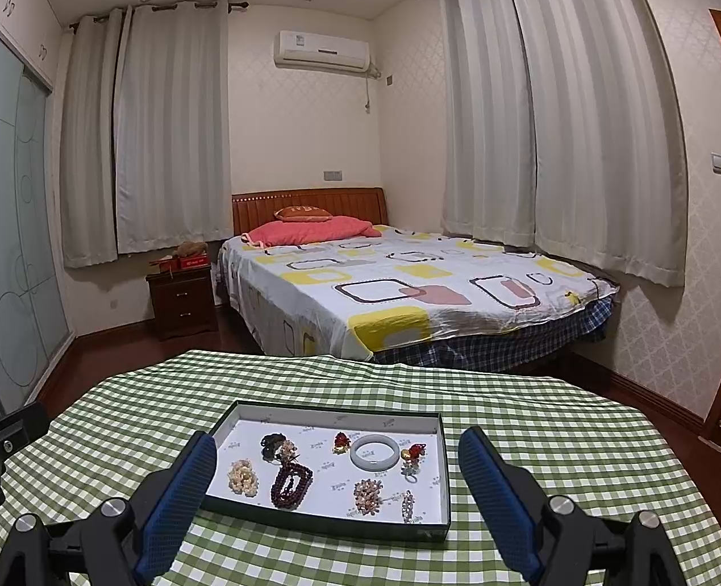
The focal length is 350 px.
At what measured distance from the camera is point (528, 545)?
6.0cm

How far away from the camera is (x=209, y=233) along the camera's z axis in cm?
242.4

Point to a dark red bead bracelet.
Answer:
[282, 488]

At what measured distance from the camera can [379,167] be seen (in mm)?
3148

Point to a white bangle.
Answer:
[357, 454]

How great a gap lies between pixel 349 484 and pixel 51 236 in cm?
276.0

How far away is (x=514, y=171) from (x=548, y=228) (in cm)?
37.1

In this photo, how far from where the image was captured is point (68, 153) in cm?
170.9

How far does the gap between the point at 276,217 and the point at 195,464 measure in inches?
104.39

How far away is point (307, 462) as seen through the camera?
428 millimetres

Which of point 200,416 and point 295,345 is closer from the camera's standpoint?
point 200,416

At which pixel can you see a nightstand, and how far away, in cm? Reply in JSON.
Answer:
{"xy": [182, 300], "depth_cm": 215.8}

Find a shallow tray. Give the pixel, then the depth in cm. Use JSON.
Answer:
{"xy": [324, 522], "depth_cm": 30.3}

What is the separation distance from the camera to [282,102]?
257.6 cm

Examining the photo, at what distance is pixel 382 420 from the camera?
497 mm

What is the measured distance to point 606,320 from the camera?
131.6 centimetres

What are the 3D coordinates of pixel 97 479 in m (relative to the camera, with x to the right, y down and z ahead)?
(-0.385, 0.260, 0.344)

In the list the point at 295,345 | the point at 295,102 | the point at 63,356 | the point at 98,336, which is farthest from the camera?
the point at 295,102

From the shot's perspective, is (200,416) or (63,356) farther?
(63,356)

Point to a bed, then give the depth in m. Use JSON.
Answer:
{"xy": [404, 295], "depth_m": 0.984}

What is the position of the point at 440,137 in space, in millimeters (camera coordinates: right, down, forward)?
(605, -1180, 2399)

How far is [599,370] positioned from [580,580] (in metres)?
1.937
